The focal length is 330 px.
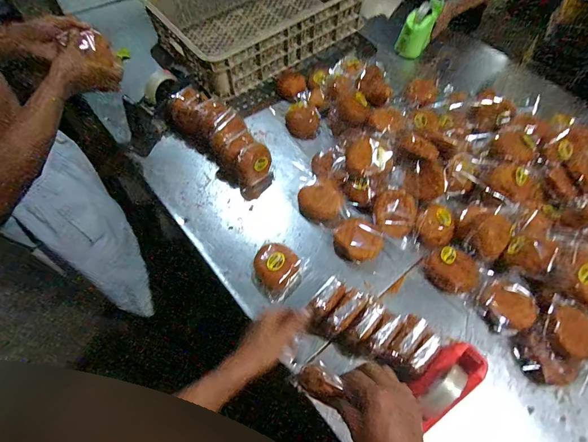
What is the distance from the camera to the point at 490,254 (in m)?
0.716

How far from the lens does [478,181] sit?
77.4cm

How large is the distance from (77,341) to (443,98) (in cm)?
122.3

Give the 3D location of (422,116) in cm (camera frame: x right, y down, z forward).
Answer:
(34.9, -28.3, 89.7)

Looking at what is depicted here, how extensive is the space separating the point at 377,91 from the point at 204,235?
2.004ft

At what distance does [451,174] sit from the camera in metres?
0.783

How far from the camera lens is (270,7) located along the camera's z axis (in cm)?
120.4

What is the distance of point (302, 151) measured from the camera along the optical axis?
0.873 meters

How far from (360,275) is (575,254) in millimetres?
415

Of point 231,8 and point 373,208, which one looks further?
point 231,8

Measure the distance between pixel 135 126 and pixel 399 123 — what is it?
68.9 centimetres

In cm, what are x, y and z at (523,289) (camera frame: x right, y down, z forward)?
(46.4, 13.8, 66.6)

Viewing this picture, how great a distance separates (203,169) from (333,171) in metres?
0.325

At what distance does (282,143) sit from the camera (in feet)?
2.925

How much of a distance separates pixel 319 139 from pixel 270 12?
64.8cm

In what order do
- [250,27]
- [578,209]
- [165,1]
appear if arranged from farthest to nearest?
[250,27] > [165,1] > [578,209]

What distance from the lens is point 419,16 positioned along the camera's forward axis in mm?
1082

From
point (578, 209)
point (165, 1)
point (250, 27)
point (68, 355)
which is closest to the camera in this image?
point (578, 209)

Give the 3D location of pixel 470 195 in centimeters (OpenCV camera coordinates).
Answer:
(41.2, -5.9, 77.1)

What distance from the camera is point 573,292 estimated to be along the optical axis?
24.54 inches

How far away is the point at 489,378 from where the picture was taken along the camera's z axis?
2.045 ft

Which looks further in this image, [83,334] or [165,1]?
[165,1]

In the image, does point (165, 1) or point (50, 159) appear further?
point (165, 1)
